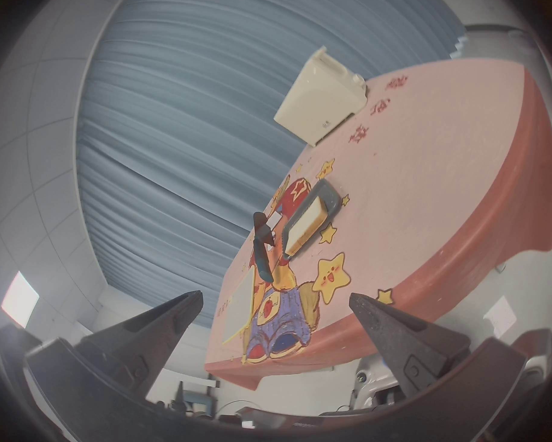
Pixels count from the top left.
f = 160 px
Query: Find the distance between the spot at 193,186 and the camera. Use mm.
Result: 1125
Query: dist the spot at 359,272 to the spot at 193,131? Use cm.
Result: 119.2
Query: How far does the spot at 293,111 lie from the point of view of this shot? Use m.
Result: 0.360
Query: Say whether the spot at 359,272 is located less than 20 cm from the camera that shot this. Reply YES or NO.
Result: YES
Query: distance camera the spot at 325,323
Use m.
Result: 0.154
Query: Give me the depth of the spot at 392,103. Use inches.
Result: 7.3
